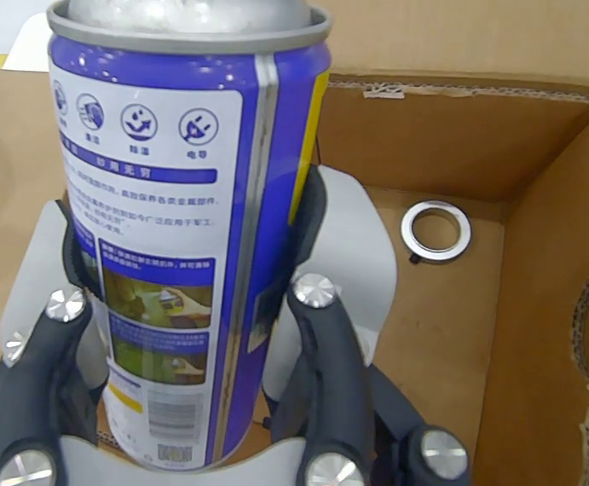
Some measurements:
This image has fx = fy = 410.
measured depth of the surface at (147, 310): 93 mm
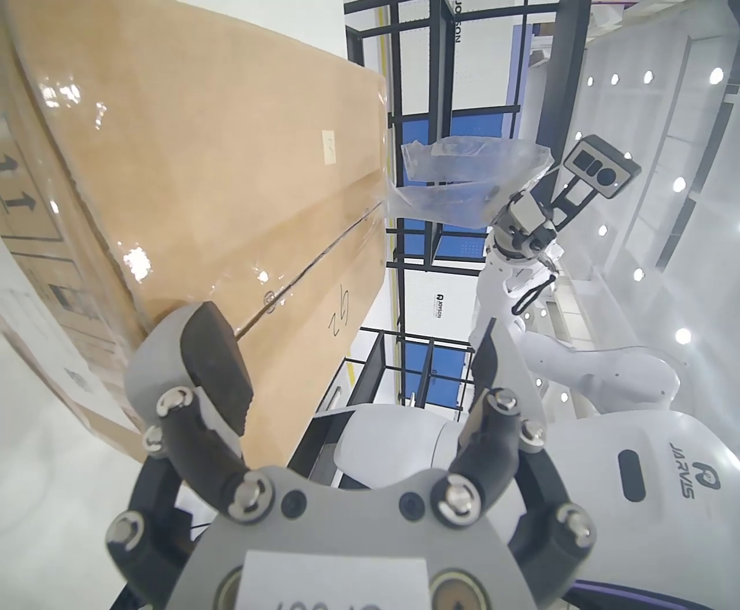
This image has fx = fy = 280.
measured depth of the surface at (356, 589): 45 mm
